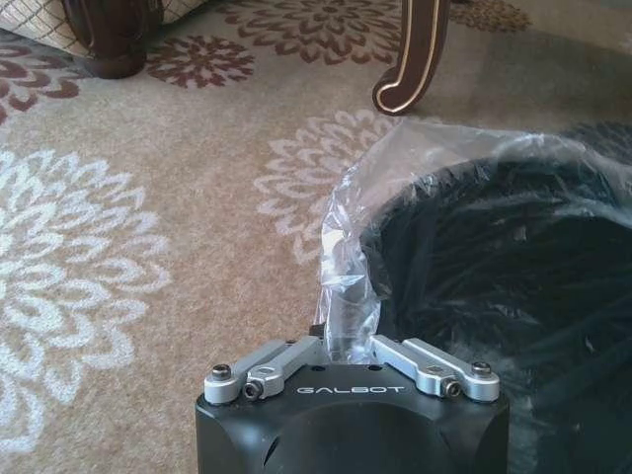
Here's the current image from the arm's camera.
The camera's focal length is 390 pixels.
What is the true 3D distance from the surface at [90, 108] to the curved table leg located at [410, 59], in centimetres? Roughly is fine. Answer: Estimated: 56 centimeters.
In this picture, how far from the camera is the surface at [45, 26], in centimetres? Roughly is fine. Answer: Depth: 61 centimeters.
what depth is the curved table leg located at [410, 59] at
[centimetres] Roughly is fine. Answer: The curved table leg located at [410, 59] sits about 67 centimeters away.
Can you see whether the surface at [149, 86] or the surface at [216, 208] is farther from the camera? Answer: That would be the surface at [149, 86].
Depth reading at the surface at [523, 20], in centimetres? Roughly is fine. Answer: Its depth is about 114 centimeters.
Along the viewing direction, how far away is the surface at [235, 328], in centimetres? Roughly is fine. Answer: That's 44 centimeters.
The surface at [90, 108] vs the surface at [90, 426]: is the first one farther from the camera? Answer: yes
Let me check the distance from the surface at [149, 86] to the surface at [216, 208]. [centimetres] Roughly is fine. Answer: roughly 35 centimeters
